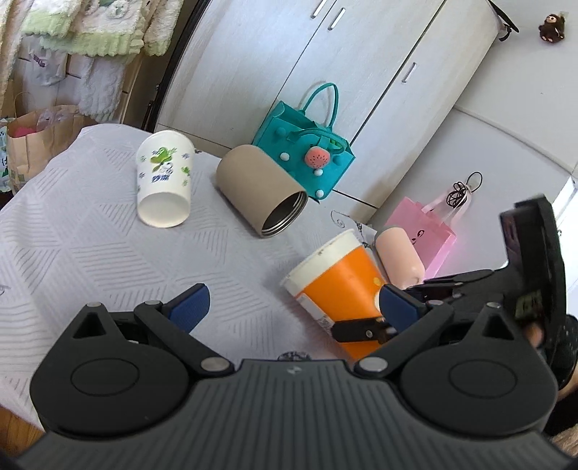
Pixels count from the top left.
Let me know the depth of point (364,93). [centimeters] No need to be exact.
88 centimeters.
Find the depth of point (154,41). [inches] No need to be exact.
22 inches.
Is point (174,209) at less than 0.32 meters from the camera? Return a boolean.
True
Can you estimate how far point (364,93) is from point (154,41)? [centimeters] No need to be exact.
73 centimeters.
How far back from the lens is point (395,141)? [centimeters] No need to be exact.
104 centimeters.
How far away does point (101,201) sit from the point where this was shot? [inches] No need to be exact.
9 inches.
